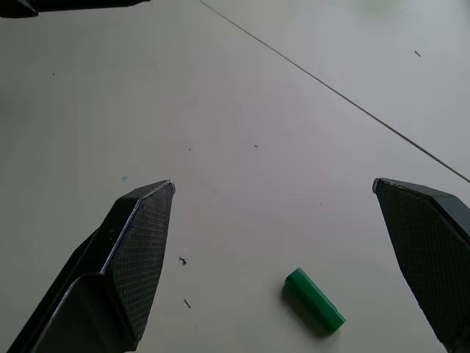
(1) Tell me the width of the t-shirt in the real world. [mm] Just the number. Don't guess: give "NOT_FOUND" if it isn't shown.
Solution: NOT_FOUND
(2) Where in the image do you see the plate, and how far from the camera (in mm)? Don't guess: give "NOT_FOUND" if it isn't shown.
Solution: NOT_FOUND
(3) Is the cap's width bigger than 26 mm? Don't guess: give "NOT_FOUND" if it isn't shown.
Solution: no
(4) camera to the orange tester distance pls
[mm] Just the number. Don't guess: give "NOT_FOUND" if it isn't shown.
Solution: NOT_FOUND
